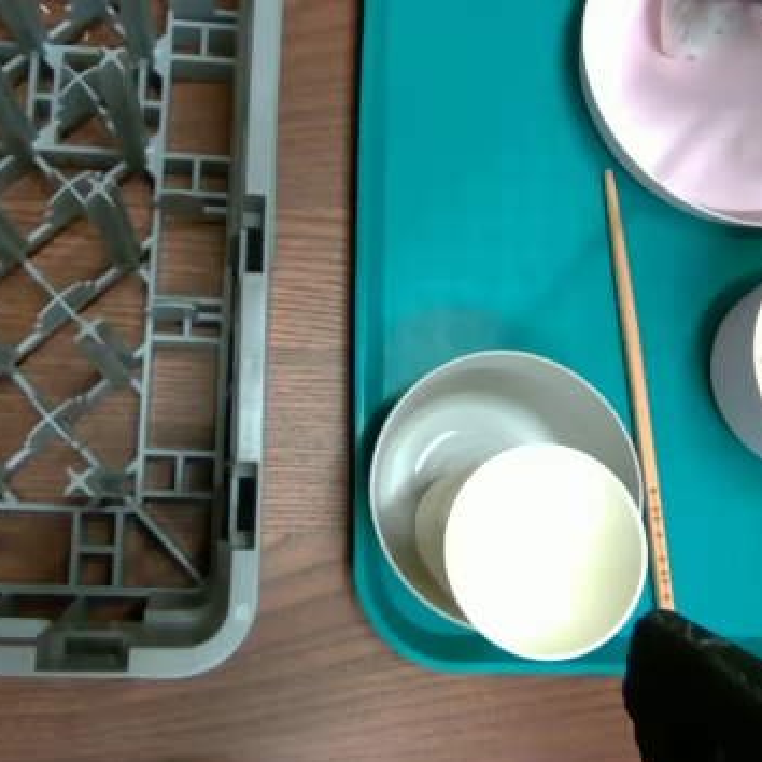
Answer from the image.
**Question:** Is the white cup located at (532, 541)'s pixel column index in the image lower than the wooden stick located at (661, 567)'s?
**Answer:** yes

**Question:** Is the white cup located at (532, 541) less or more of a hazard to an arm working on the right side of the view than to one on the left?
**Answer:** more

